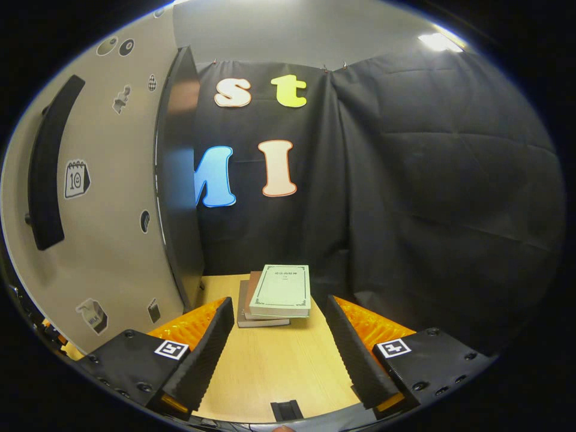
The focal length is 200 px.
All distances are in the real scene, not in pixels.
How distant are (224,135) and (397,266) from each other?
966 millimetres

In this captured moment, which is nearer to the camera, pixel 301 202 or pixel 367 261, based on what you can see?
pixel 367 261

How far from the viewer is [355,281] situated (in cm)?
76.0

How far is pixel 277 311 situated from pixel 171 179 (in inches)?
18.13

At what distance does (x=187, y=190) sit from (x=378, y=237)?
27.86 inches

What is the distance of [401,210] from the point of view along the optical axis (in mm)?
622

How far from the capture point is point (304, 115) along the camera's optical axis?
0.842 metres

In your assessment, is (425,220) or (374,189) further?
(374,189)

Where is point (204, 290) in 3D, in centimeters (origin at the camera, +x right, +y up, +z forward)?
(-31.4, -32.0, 63.1)

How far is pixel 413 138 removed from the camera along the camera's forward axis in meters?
0.538

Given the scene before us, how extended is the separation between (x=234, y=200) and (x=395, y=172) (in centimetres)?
66.8

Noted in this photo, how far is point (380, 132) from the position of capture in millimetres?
641

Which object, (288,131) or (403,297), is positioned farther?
(288,131)

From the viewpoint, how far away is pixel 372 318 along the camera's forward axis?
0.097 m

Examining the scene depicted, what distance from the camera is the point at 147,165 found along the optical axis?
26.8 cm

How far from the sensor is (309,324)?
1.567 ft

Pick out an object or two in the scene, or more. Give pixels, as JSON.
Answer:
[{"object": "door", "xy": [104, 240]}]

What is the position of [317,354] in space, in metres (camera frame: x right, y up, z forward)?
(0.079, -0.395, 0.358)
